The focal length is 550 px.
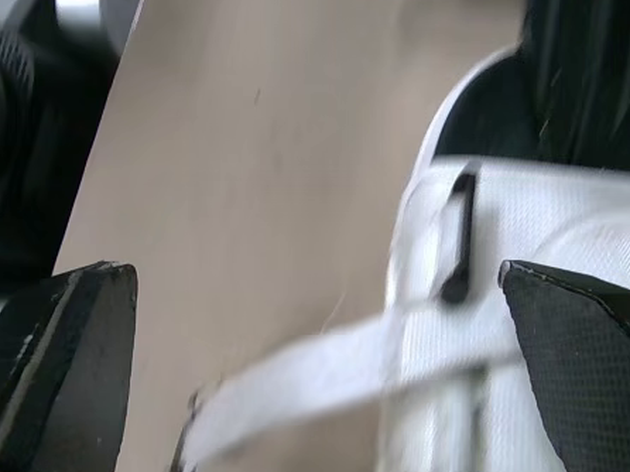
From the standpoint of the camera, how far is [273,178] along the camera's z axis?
0.17 m

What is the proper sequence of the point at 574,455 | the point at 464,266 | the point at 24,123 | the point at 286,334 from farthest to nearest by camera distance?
the point at 24,123
the point at 286,334
the point at 464,266
the point at 574,455

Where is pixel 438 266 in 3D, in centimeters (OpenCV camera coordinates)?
(2.7, 0.7, 12.6)

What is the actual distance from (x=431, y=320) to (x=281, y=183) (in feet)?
0.23

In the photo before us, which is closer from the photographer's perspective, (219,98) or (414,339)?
(414,339)

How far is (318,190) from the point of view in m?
0.17

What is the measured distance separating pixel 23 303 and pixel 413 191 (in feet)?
0.32

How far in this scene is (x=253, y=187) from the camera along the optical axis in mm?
171

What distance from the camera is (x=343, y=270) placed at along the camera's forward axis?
16.2 cm

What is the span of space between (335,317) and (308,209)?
0.108 feet

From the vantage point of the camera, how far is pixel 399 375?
12.5 cm

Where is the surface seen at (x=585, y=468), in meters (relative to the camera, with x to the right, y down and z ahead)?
(0.038, 0.033, 0.082)

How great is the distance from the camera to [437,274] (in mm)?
125

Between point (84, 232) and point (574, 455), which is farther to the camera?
point (84, 232)

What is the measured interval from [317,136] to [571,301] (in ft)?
0.34

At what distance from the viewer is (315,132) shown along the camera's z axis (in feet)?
0.57

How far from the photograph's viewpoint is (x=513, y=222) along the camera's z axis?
127 millimetres
